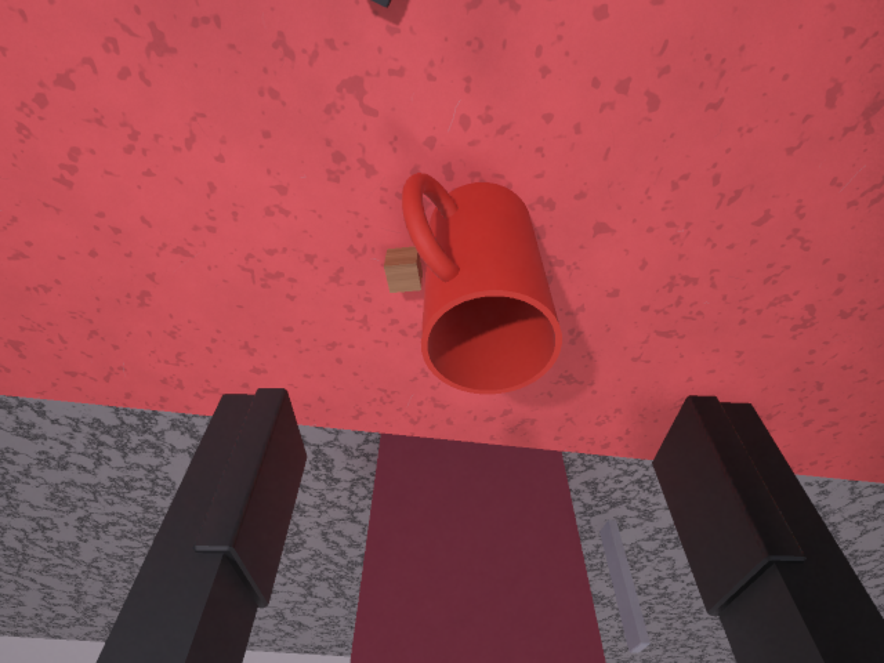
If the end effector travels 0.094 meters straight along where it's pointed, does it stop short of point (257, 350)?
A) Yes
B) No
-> A)
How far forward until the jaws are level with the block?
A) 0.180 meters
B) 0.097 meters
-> A)
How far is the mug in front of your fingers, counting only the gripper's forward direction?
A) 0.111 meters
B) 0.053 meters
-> A)
